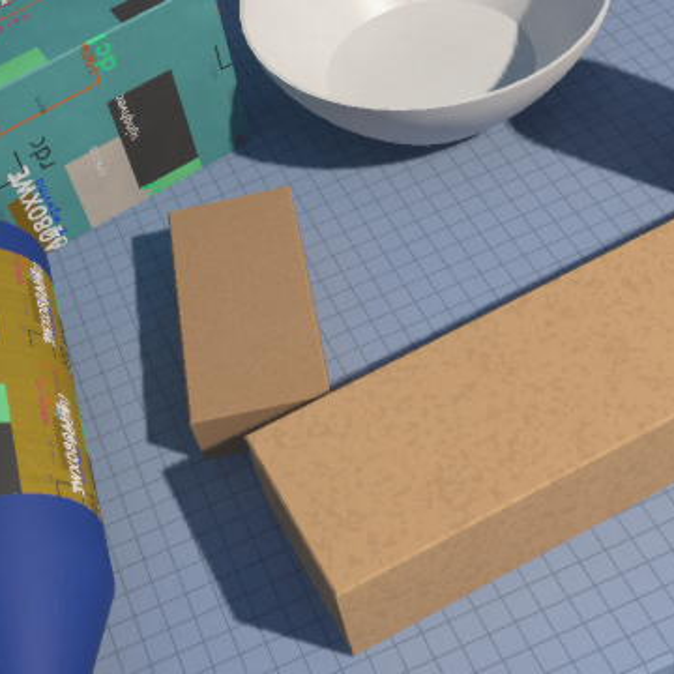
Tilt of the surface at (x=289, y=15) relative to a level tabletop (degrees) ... 56
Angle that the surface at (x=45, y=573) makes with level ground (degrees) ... 43
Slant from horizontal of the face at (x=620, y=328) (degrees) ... 0
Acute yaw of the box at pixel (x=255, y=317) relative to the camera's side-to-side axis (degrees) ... 81
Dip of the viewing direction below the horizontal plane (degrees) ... 53
